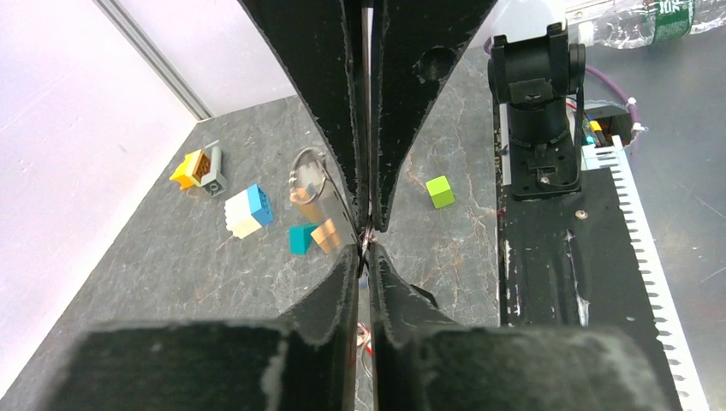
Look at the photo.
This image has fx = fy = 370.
In terms of distance to the camera, between the spot at pixel (x=649, y=191) and the spot at pixel (x=123, y=71) the larger belongs to the spot at pixel (x=123, y=71).
In camera coordinates, the spot at pixel (x=449, y=127) has a depth of 54.3 centimeters.
The depth of the spot at pixel (x=706, y=357) is 26.8 centimeters.
The spot at pixel (x=212, y=104) lies at a distance from the spot at pixel (x=449, y=127) of about 65.3 centimeters.
The camera depth at the spot at pixel (x=695, y=35) is 46.6 centimeters.
Looking through the camera, the spot at pixel (x=183, y=276) is about 55.7 centimeters away.
Seen from the camera, the spot at pixel (x=212, y=104) lies at a depth of 92.5 centimeters.
